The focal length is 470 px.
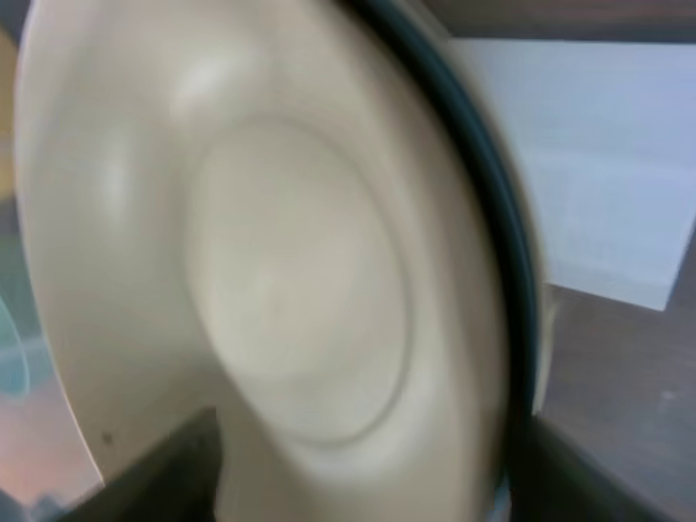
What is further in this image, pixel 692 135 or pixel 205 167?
pixel 205 167

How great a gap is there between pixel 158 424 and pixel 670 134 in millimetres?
204

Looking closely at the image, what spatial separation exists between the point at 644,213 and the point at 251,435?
0.16 m

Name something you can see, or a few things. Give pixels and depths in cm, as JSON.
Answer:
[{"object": "white label", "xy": [616, 173], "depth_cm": 13.8}]

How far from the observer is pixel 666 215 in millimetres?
135

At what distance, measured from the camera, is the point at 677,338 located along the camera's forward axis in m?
0.14

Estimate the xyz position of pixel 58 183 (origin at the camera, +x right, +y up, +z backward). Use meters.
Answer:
(-0.117, 0.031, -0.190)

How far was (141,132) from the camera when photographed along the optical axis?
183mm

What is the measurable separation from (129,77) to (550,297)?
0.17 m

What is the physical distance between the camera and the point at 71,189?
19.2cm

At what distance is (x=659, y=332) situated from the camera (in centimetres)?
14.6

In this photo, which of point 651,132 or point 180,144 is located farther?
point 180,144

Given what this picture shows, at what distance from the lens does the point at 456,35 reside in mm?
148

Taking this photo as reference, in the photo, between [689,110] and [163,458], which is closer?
[163,458]

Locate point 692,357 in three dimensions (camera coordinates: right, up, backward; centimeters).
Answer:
(10.7, -3.0, -14.4)

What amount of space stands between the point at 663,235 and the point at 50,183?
22.1cm

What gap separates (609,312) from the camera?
0.499ft

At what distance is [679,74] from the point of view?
12.3 centimetres
